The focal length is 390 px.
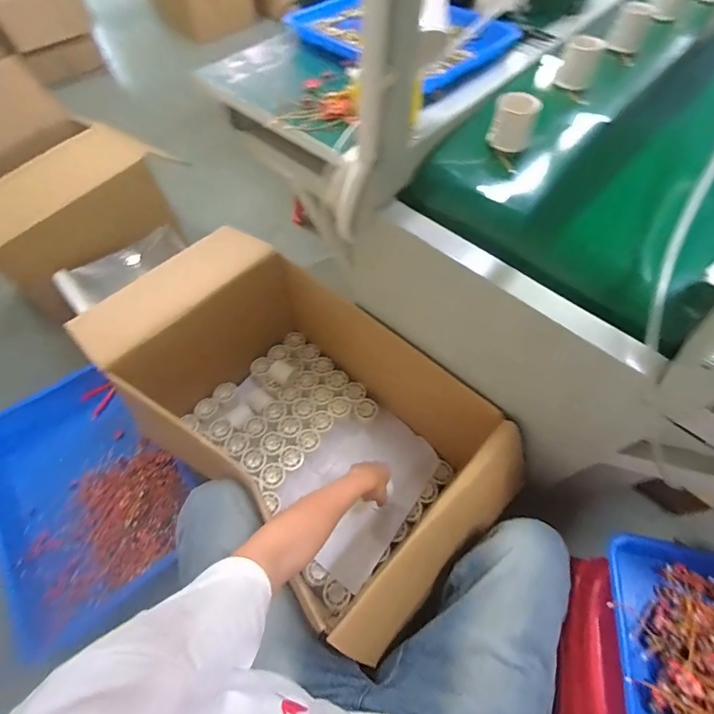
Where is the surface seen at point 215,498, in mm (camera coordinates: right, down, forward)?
(-223, 224, 608)

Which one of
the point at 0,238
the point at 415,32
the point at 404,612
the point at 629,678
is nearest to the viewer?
the point at 415,32

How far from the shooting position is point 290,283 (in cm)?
89.4

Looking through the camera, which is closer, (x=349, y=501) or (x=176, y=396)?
(x=349, y=501)

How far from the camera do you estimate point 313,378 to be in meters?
0.989

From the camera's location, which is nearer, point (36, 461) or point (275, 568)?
point (275, 568)

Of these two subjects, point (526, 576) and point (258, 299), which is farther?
point (258, 299)

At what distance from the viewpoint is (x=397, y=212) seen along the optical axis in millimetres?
575

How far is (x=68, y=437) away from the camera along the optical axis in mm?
1091

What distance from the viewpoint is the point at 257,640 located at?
359 mm

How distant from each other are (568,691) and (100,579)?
0.973 meters

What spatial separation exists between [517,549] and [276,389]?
0.646 meters

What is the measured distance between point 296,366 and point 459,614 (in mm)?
650

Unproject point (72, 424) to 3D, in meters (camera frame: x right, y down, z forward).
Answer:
(-0.817, 0.195, 1.105)

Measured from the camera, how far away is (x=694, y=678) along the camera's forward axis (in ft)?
1.417

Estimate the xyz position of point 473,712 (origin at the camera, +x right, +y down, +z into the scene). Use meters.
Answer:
(0.139, 0.426, 0.461)

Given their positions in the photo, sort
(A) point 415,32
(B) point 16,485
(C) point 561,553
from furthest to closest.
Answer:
(B) point 16,485 → (C) point 561,553 → (A) point 415,32

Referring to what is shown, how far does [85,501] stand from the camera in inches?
39.92

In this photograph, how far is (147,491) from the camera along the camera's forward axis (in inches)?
38.80

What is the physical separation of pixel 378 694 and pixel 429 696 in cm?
7.2

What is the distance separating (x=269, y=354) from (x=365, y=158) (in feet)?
2.143

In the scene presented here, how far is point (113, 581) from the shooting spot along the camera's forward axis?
905 mm

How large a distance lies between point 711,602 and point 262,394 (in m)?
0.873
